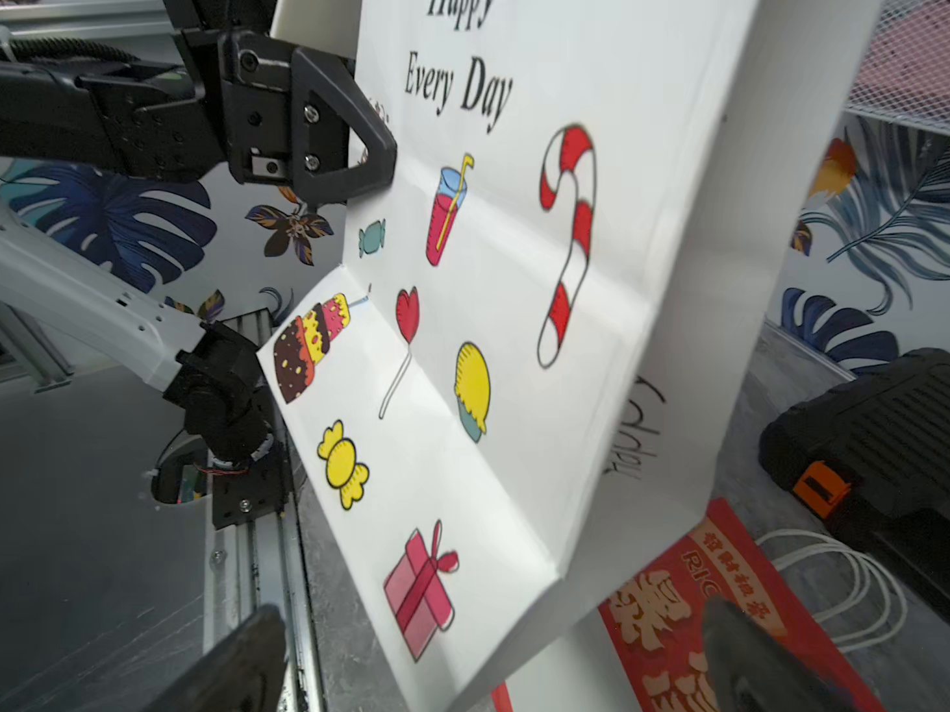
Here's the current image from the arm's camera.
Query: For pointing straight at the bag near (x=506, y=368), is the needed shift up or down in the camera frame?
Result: Up
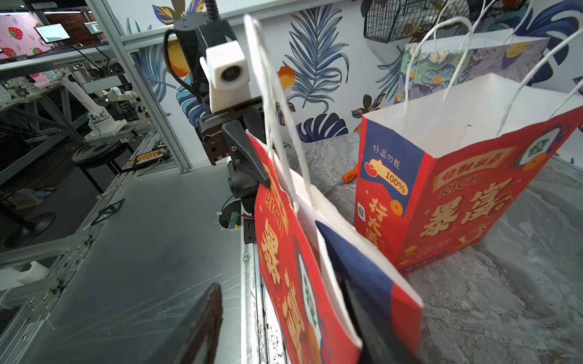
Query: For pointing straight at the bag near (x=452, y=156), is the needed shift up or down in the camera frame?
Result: Up
